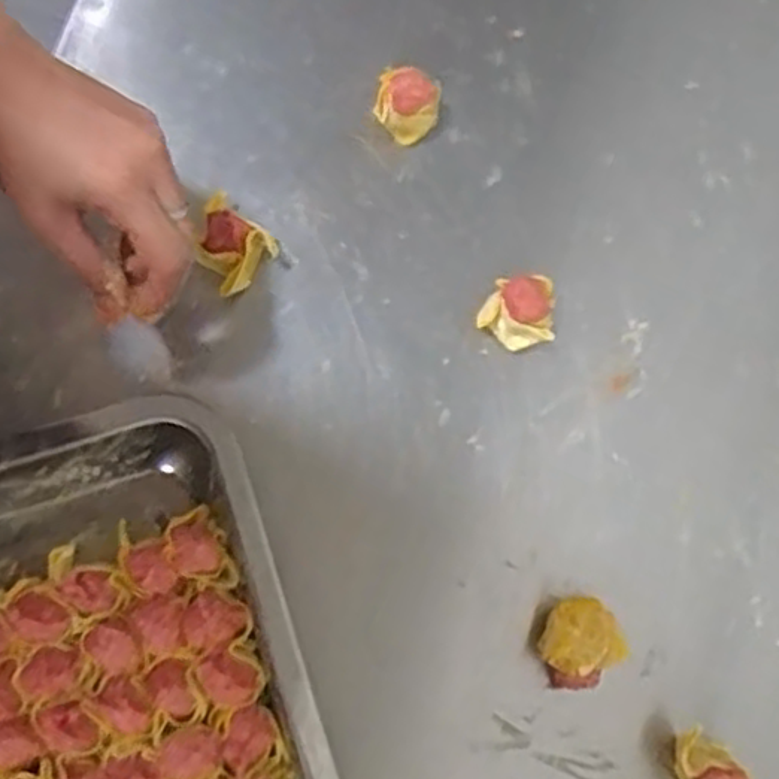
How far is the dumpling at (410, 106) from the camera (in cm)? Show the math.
Opposite edges: (405, 65), (405, 146)
True span ≈ 4.7 cm
Span in the image = 146 - 65 = 81 px
Focal length ≈ 970 px
Distance = focal length × true span / span in the image = 970 × 4.7 / 81 = 56.3 cm
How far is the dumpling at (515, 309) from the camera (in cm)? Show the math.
Opposite edges: (476, 314), (553, 314)
True span ≈ 4.2 cm
Span in the image = 553 - 476 = 77 px
Distance = focal length × true span / span in the image = 970 × 4.2 / 77 = 52.9 cm
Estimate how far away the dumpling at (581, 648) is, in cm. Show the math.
Opposite edges: (578, 594), (578, 689)
True span ≈ 4.9 cm
Span in the image = 689 - 594 = 95 px
Distance = focal length × true span / span in the image = 970 × 4.9 / 95 = 50.0 cm
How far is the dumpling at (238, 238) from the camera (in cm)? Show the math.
Opposite edges: (213, 194), (276, 258)
True span ≈ 5.0 cm
Span in the image = √((276 - 213)² + (258 - 194)²) = 90 px
Distance = focal length × true span / span in the image = 970 × 5.0 / 90 = 53.9 cm
